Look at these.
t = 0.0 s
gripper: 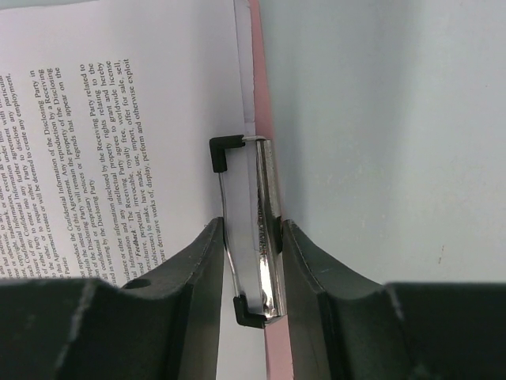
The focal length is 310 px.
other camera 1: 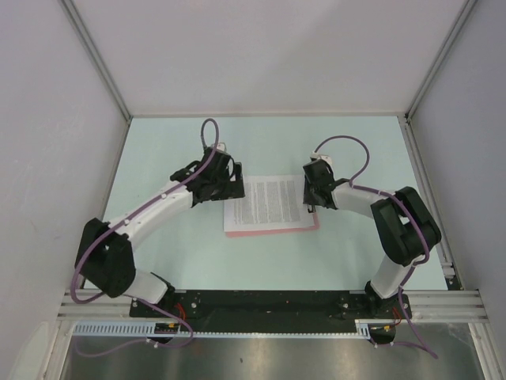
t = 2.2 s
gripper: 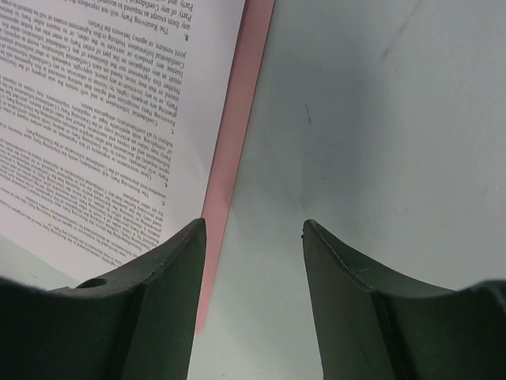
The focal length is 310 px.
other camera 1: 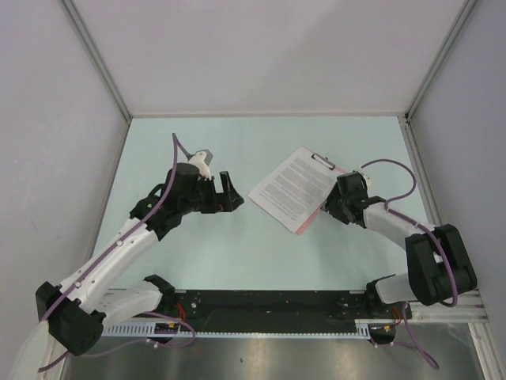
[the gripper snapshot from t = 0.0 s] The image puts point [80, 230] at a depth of 0.161m.
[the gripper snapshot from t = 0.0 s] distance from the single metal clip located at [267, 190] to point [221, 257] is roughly 0.061m
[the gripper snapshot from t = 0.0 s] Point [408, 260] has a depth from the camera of 0.163m.
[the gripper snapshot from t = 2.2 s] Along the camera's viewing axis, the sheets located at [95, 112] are 0.205m out.
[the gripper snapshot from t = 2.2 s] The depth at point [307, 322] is 0.202m.
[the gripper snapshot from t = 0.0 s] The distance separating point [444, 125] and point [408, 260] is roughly 0.069m.
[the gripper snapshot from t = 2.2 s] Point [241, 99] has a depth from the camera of 0.162m.
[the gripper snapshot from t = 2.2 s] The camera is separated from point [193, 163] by 0.186m.
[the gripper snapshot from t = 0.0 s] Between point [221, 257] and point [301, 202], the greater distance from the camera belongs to point [301, 202].
